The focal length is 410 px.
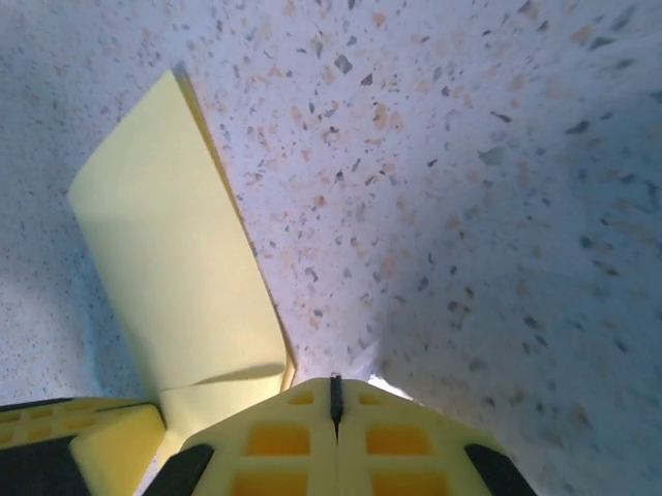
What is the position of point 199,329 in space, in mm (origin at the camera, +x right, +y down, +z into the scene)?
(-47, 27, 143)

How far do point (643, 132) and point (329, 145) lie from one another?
0.201 feet

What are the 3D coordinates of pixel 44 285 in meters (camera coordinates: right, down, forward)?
(-0.159, 0.019, 0.221)

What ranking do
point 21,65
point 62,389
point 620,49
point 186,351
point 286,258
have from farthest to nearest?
point 62,389, point 21,65, point 186,351, point 286,258, point 620,49

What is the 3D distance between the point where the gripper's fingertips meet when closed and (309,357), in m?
0.02

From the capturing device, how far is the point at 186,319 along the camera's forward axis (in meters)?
0.15

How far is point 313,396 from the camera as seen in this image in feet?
0.27

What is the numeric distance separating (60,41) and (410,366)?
187 millimetres

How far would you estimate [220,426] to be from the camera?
69mm

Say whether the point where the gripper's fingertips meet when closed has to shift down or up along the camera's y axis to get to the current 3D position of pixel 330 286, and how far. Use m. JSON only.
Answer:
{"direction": "up", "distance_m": 0.026}

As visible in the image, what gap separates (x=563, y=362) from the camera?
0.249 feet

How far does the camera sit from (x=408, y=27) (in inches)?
3.24

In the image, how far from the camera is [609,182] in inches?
2.64

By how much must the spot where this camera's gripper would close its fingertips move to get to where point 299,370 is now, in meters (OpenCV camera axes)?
(-0.011, 0.000, 0.024)

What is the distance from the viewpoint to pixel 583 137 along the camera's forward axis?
68 millimetres

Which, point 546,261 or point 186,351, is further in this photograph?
point 186,351

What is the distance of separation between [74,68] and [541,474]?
8.14 inches

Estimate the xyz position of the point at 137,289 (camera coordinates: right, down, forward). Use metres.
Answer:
(-0.079, 0.015, 0.163)

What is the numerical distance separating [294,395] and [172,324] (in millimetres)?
89

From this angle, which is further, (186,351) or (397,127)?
(186,351)

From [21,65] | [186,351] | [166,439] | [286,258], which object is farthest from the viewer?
[21,65]

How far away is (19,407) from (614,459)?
197mm

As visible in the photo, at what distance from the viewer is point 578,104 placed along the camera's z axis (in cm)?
6.8

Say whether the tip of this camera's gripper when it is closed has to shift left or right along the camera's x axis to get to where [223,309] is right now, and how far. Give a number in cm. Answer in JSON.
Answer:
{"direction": "left", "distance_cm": 3.7}

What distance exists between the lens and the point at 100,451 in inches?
5.35

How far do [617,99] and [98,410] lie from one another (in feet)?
0.61

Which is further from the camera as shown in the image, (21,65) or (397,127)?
(21,65)
